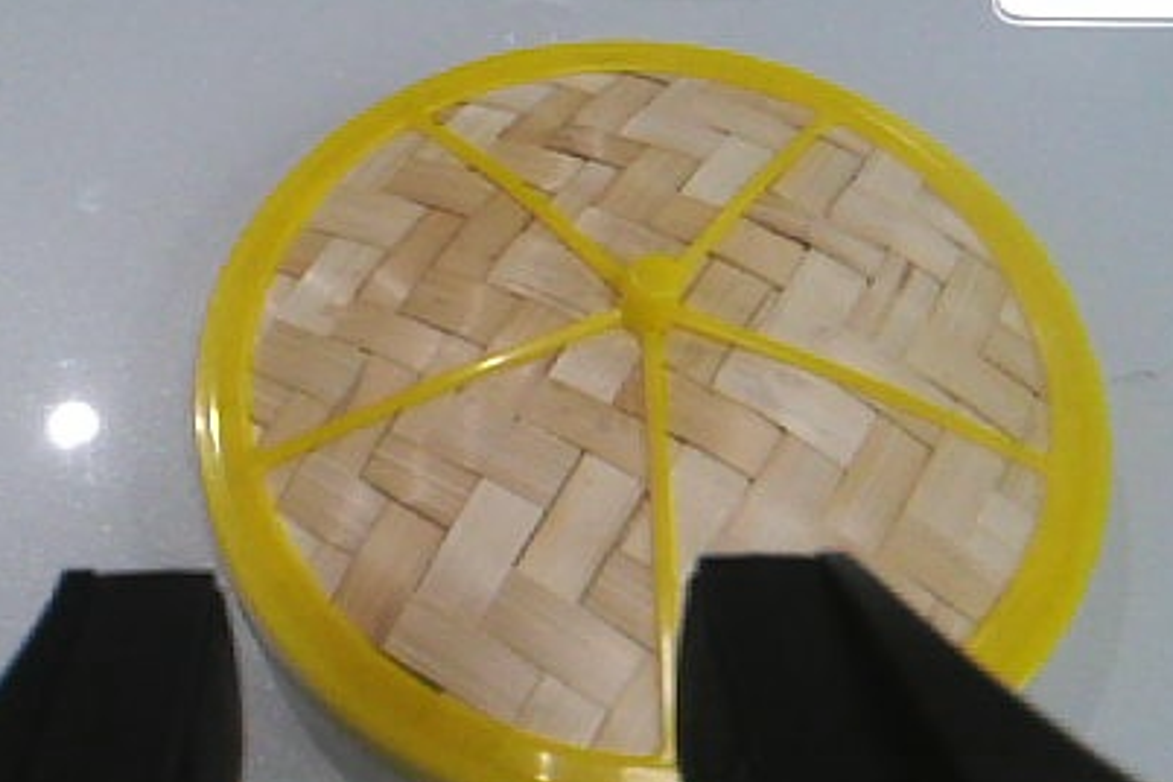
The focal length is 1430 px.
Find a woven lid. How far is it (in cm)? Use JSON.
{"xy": [605, 313], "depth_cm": 33.1}
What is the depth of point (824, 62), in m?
0.437
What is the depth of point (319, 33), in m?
0.445
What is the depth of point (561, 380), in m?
0.324
